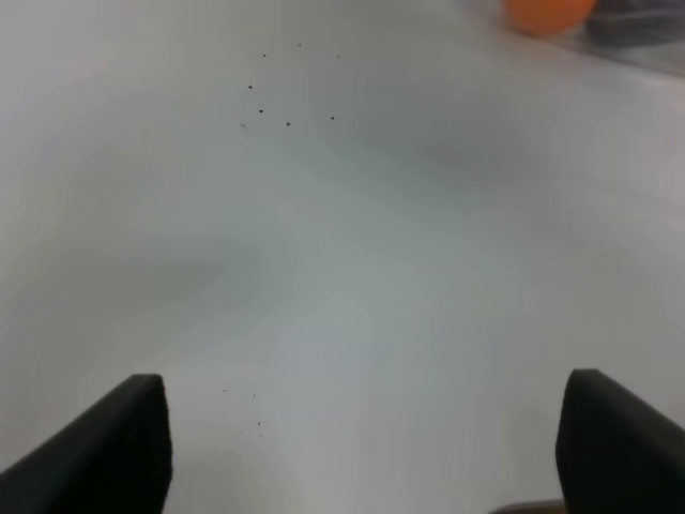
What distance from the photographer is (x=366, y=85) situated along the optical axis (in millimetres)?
490

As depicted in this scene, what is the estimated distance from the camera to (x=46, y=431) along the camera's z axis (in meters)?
0.388

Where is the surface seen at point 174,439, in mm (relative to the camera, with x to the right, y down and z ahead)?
(-104, 107, 390)

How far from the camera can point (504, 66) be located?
0.507 metres

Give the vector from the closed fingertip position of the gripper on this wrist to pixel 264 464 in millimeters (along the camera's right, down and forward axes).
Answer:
(-53, 90, 262)

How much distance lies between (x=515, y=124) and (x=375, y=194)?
124 millimetres

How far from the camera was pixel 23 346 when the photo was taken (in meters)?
0.405

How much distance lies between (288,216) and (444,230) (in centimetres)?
11.0

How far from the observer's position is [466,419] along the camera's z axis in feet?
1.335

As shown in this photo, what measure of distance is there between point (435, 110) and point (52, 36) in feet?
0.936

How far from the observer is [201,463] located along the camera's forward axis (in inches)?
15.13

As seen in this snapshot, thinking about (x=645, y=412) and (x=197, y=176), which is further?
(x=197, y=176)

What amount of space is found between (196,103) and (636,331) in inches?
13.57

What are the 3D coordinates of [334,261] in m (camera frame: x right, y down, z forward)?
(-0.009, 0.000, 0.442)

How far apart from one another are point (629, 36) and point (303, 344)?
0.366 metres

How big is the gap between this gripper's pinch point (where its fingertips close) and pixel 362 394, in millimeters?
292

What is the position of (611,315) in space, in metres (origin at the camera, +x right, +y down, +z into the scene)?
(0.179, 0.037, 0.444)

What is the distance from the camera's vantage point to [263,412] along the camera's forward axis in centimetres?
40.1

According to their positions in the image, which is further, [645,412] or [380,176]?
[380,176]

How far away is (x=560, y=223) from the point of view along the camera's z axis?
467 millimetres

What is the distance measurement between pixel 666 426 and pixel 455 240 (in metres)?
0.360

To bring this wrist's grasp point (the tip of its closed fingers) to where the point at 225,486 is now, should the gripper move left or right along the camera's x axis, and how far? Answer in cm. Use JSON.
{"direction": "left", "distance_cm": 7.4}

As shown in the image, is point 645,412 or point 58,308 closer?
point 645,412

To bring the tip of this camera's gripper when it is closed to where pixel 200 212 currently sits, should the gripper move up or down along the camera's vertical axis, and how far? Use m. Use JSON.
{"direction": "up", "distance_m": 0.063}

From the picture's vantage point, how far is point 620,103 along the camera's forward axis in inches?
19.88
